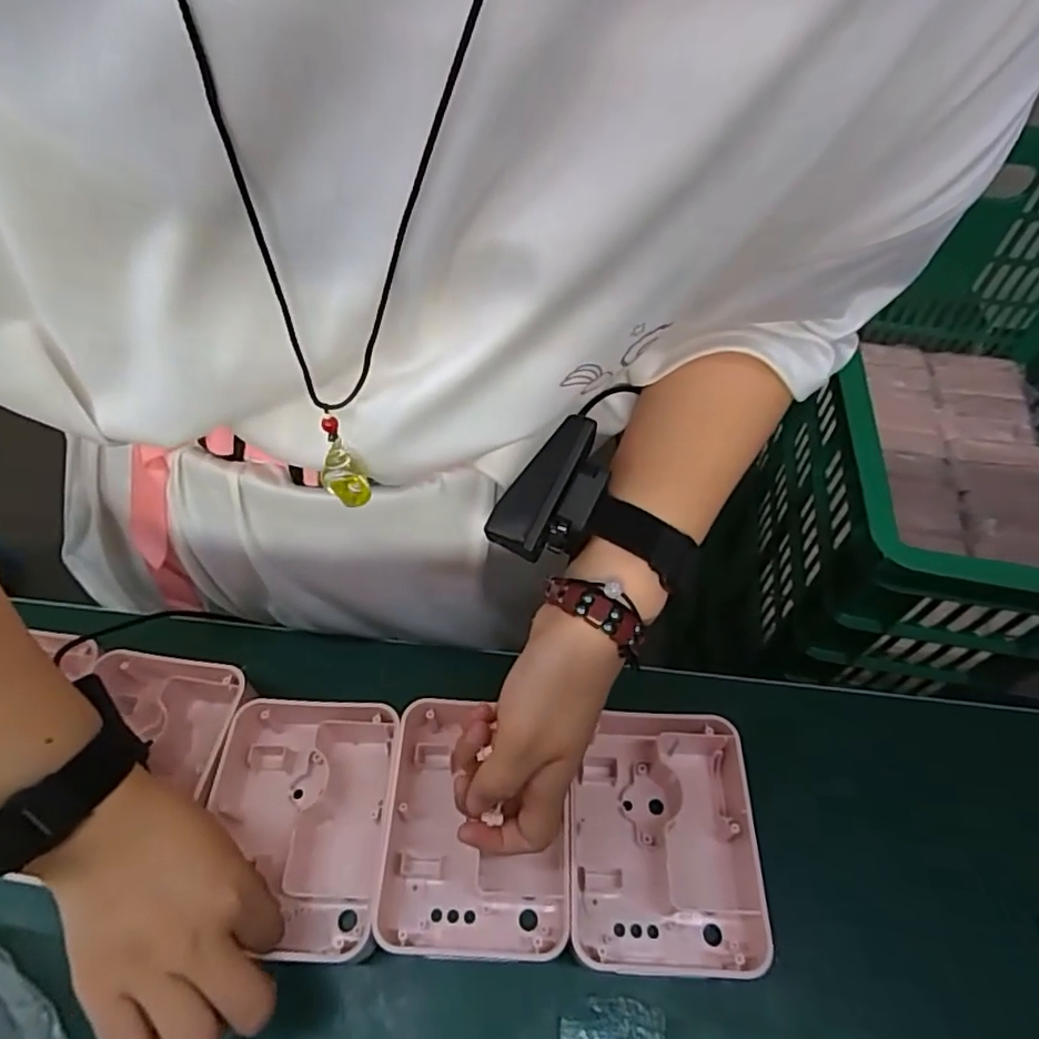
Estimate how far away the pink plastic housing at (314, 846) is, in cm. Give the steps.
Edges: (302, 701), (302, 962)
Real span: about 14.8 cm
Span in pixels = 962 - 701 = 261 px
Focal length: about 640 px
Distance from the camera = focal length * real span / span in pixels = 640 * 14.8 / 261 = 36.3 cm
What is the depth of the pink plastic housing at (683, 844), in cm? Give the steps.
Edges: (670, 714), (670, 977)
Real span: about 14.9 cm
Span in pixels = 977 - 714 = 263 px
Distance from the camera = focal length * real span / span in pixels = 640 * 14.9 / 263 = 36.3 cm
